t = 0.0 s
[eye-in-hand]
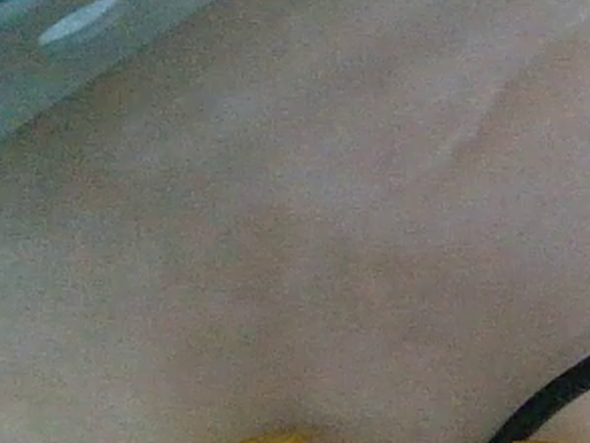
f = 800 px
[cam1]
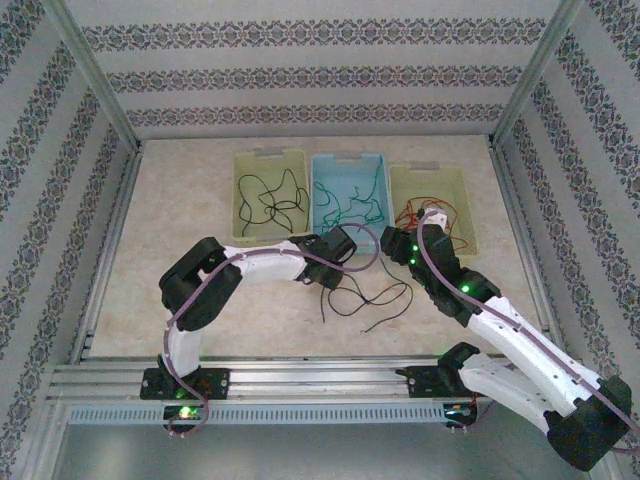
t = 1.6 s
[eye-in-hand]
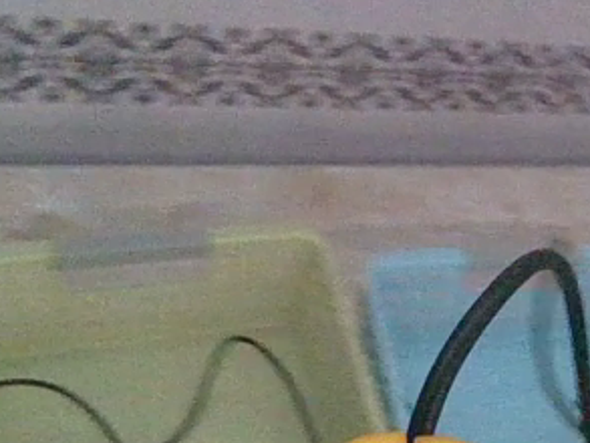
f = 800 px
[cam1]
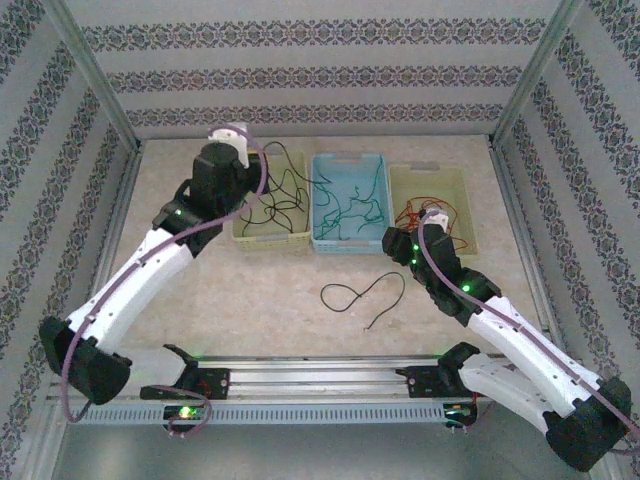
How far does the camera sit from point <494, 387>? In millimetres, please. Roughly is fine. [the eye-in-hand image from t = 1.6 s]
499 millimetres.
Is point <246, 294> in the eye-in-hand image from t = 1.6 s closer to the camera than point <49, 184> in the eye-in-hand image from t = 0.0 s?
No.
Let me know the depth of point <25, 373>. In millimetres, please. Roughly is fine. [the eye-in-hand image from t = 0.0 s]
99 millimetres.
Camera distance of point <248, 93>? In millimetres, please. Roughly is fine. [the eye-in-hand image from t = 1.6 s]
585 millimetres.
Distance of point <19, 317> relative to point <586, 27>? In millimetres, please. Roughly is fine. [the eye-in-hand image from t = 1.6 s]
441 millimetres.
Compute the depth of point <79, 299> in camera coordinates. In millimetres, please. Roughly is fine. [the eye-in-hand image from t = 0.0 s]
97 millimetres.
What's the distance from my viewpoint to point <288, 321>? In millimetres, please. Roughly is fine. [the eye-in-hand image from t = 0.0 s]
95 millimetres.
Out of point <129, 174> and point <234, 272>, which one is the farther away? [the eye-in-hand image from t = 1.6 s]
Point <129, 174>.
